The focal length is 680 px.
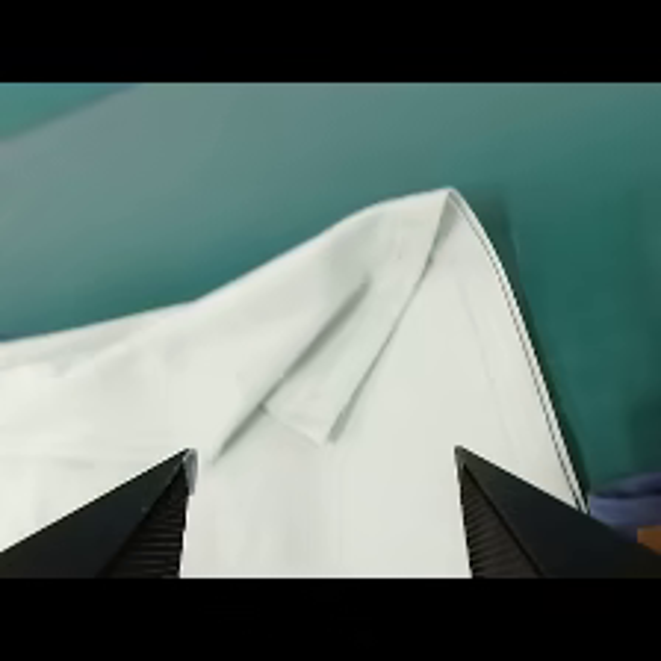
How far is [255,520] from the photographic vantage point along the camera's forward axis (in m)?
0.383

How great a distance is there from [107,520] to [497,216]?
293 millimetres

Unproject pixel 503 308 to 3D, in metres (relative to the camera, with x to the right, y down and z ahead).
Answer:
(0.108, -0.029, 0.339)

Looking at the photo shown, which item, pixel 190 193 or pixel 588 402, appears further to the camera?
pixel 190 193

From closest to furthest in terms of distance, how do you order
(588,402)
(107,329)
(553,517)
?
(553,517) < (588,402) < (107,329)

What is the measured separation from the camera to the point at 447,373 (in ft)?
1.134

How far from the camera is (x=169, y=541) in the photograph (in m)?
0.151

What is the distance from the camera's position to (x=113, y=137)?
485 millimetres

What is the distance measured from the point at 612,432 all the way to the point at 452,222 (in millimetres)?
127

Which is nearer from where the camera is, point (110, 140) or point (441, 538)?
point (441, 538)

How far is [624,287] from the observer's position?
0.324 metres

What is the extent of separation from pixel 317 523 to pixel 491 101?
24.9 cm

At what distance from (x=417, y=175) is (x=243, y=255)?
0.114 m

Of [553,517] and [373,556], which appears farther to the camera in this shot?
[373,556]

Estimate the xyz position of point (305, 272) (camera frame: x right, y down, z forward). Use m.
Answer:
(0.010, -0.051, 0.364)

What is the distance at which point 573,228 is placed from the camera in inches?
13.36

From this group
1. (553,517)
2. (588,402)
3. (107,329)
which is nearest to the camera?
(553,517)

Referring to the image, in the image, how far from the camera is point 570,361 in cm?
32.8

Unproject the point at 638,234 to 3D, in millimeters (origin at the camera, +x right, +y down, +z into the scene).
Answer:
(169, -64, 326)

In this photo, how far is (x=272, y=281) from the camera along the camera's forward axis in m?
0.375

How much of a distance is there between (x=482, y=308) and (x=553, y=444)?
7.5 centimetres

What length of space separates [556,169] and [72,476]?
34.2 centimetres

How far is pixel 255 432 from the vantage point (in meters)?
0.388
